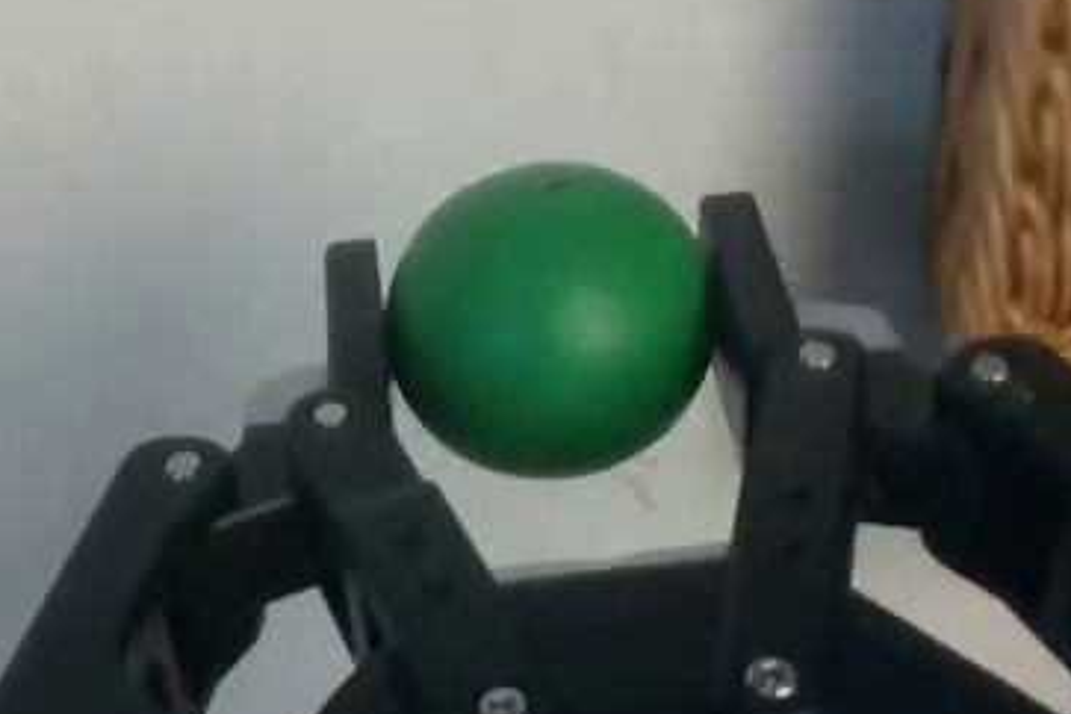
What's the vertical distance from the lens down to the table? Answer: 36.2cm.
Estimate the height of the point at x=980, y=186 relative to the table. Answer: 4.8cm.
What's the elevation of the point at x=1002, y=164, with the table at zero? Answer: 5.7cm.
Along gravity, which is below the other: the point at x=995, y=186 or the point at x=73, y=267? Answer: The point at x=73, y=267.
